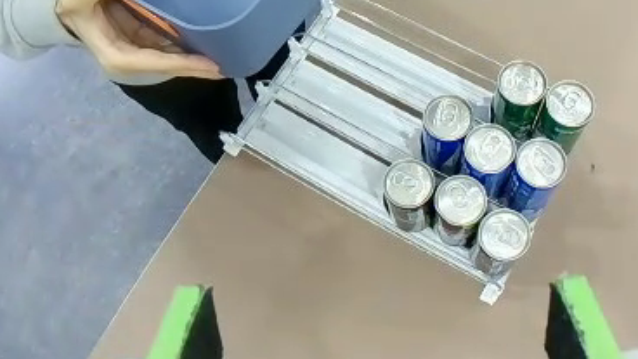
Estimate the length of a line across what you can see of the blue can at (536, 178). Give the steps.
True size ≈ 4.6 cm
Opposite edges: (514, 167), (556, 188)
Size in the image = sqrt((556 - 514)^2 + (188 - 167)^2) = 47 px
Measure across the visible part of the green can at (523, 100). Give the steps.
True size ≈ 5.0 cm
Opposite edges: (494, 93), (541, 105)
Size in the image = sqrt((541 - 494)^2 + (105 - 93)^2) = 49 px
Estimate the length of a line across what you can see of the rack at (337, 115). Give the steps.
True size ≈ 25.8 cm
Opposite edges: (361, 216), (461, 45)
Size in the image = sqrt((461 - 361)^2 + (216 - 45)^2) = 198 px
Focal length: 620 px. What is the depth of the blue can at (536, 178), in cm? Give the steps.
Depth = focal length * true size / size in the image = 620 * 4.6 / 47 = 60.7 cm
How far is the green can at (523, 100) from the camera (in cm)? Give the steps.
Depth = focal length * true size / size in the image = 620 * 5.0 / 49 = 63.3 cm
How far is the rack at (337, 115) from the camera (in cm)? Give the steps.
Depth = focal length * true size / size in the image = 620 * 25.8 / 198 = 80.8 cm
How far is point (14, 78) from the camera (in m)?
1.88
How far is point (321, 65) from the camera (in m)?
0.81
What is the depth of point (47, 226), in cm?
165.8
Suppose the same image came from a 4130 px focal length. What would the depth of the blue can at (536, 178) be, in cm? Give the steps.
Depth = focal length * true size / size in the image = 4130 * 4.6 / 47 = 404.2 cm
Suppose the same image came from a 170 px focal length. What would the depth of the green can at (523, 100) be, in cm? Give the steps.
Depth = focal length * true size / size in the image = 170 * 5.0 / 49 = 17.3 cm
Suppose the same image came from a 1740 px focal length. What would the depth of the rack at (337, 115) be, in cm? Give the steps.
Depth = focal length * true size / size in the image = 1740 * 25.8 / 198 = 226.7 cm
